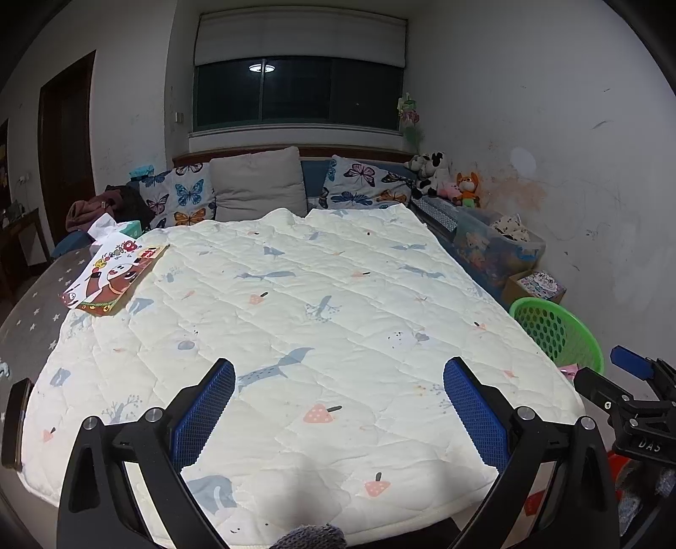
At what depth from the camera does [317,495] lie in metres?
0.162

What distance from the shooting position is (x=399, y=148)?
2.262 m

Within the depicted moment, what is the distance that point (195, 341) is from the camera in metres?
0.298

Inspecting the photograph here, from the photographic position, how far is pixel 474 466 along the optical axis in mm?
177

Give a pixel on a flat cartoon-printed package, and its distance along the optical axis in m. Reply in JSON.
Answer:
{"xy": [114, 279], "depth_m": 0.381}

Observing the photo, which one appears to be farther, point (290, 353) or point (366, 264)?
point (366, 264)

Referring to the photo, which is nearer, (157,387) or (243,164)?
(157,387)

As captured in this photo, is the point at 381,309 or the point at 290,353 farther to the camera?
the point at 381,309

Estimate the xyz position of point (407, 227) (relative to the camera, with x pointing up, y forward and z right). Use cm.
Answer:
(15.5, 64.5, 18.4)

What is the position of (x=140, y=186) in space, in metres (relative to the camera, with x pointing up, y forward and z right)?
(0.697, 1.307, -1.344)

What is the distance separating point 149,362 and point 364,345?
27.7cm

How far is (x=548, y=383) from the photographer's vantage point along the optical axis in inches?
9.86

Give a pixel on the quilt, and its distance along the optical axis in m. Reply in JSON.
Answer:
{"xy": [295, 317], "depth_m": 0.349}

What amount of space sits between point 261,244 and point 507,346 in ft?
1.624

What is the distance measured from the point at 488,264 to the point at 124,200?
2.166 m

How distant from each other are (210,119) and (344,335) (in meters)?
2.589

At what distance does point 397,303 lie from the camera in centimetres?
38.8

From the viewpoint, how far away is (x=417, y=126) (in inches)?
74.98

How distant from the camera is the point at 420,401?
24.5cm
